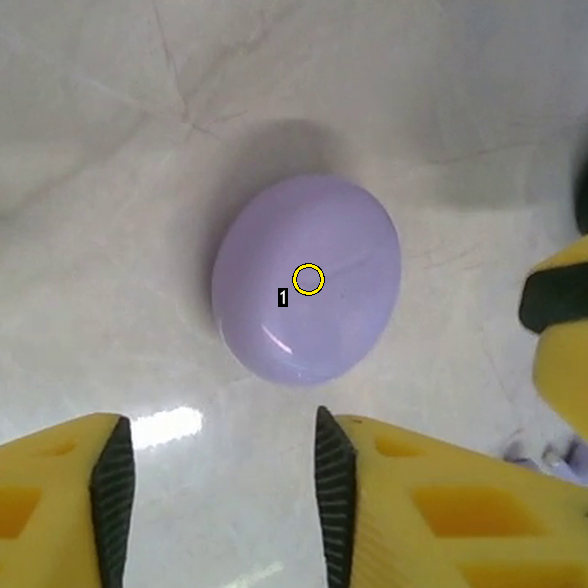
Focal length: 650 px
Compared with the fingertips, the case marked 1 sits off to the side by 1.8 cm right.
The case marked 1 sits 13.7 cm from the camera.
